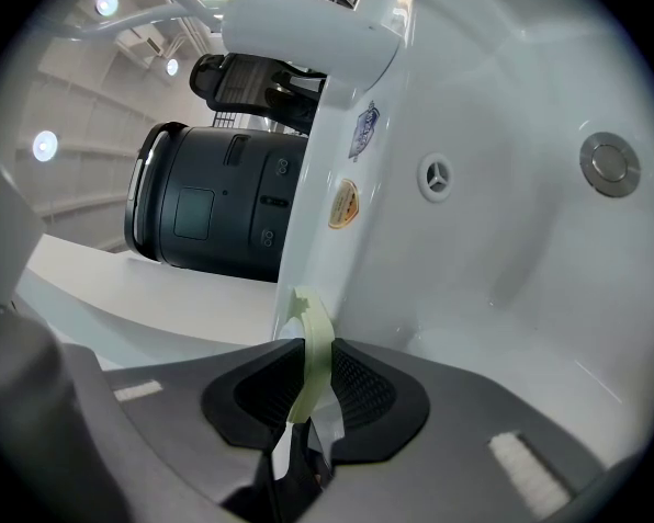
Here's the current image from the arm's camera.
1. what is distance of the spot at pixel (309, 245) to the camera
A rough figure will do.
163 mm
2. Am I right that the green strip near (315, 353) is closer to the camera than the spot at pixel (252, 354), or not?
no
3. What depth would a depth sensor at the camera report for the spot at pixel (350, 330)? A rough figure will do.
103 mm
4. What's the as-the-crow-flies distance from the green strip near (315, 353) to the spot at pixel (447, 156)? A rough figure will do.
143 mm
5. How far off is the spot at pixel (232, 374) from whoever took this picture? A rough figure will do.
56 mm
